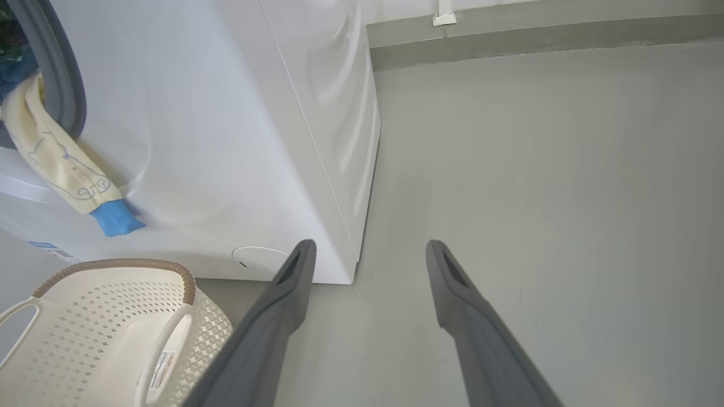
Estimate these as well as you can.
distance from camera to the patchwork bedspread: no patchwork bedspread visible
seal position in the image: [64, 85]
point [320, 340] distance to camera: 372mm
point [461, 114] camera range: 630mm
